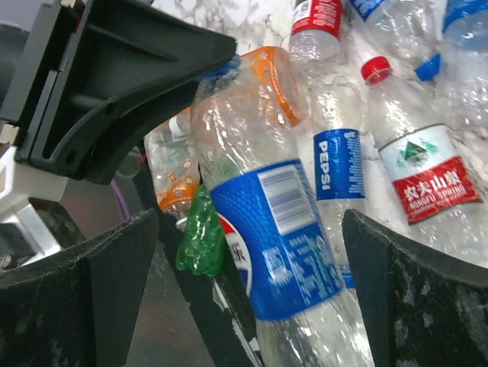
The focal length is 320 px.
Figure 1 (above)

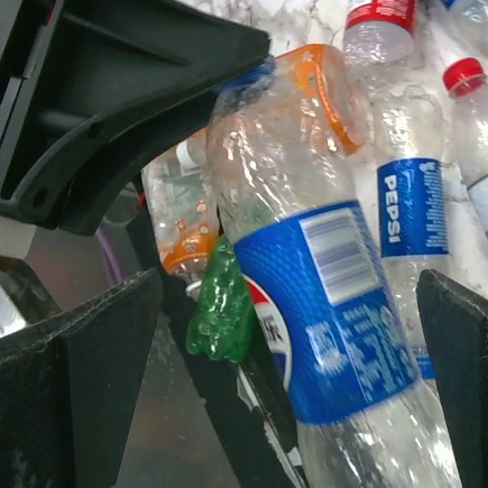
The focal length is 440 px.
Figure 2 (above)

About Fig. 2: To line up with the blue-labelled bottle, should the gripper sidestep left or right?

right

